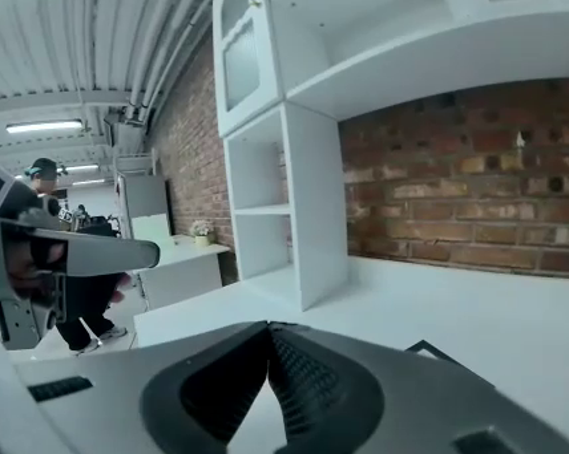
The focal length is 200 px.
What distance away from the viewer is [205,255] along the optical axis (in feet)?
3.84

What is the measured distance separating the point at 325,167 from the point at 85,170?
4.96 metres

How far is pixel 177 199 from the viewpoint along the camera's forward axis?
2108 mm

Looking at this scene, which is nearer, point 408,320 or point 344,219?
point 408,320

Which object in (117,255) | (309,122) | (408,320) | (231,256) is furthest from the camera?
(231,256)

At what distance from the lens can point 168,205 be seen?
2.33 meters

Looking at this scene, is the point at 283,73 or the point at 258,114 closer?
the point at 283,73

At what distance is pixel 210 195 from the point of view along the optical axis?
1.45 meters

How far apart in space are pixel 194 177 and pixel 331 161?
1453 mm

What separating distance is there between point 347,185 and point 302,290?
40.0 cm

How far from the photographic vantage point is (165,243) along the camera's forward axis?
1.54 meters

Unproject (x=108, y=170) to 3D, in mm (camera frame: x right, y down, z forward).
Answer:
(-3747, -1209, 3273)

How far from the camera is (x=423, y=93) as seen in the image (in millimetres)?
380

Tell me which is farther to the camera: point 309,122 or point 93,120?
point 93,120

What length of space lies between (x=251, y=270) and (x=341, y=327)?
1.254ft

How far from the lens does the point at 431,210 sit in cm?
50.6

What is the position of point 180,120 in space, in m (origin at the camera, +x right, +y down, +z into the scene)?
(-1.047, -1.096, 1.726)

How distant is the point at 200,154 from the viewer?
1.48 meters

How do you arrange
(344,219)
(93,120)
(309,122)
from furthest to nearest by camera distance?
(93,120) → (344,219) → (309,122)

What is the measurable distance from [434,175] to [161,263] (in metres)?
1.28

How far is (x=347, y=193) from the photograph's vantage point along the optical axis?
68.3 centimetres

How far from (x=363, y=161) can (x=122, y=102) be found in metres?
3.31

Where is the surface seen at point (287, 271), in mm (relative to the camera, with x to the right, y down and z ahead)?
(13, 164, 728)
